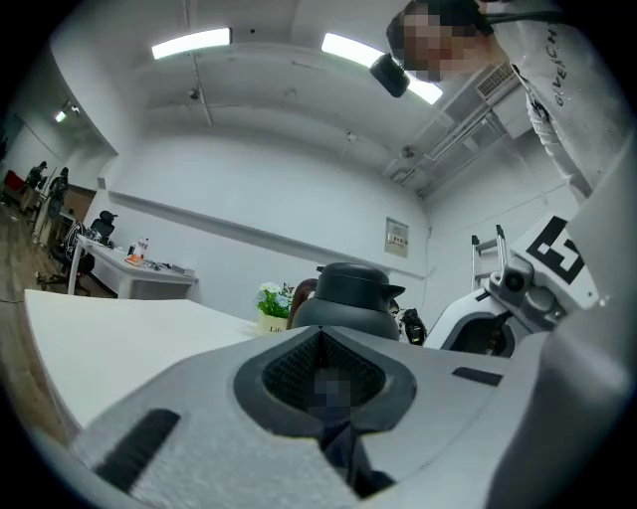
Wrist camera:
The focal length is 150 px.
pixel (x=229, y=214) depth: 167 centimeters
distance between pixel (x=409, y=292) and pixel (x=207, y=218): 307 centimeters
measured depth of pixel (x=414, y=304): 209 centimeters
pixel (x=350, y=241) distance from lens: 199 centimeters
pixel (x=284, y=125) to pixel (x=253, y=225) dist: 172 centimeters
pixel (x=229, y=214) ↔ pixel (x=414, y=304) distance: 296 centimeters
